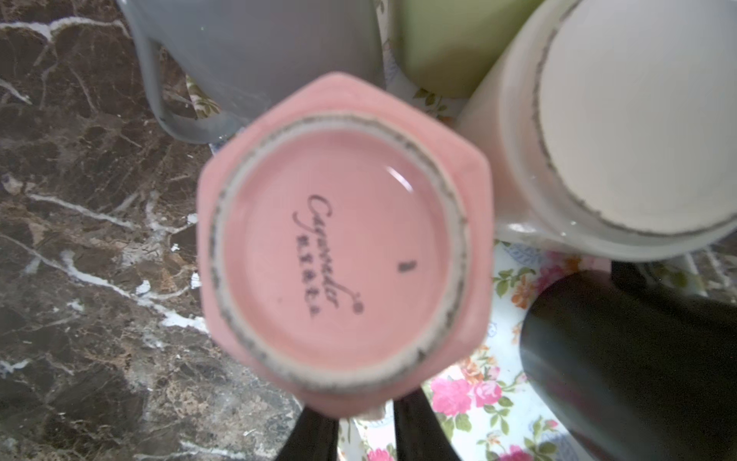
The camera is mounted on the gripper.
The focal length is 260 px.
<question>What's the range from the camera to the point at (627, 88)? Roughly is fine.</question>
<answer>7 centimeters</answer>
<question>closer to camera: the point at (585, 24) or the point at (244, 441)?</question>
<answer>the point at (585, 24)</answer>
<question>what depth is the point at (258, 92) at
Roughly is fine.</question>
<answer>8 centimeters</answer>
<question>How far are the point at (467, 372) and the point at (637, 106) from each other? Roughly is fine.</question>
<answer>14 centimeters</answer>
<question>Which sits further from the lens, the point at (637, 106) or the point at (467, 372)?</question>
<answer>the point at (467, 372)</answer>
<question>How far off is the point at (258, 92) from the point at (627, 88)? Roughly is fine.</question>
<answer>11 centimeters</answer>
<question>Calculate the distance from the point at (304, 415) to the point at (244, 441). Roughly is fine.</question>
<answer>15 centimeters</answer>
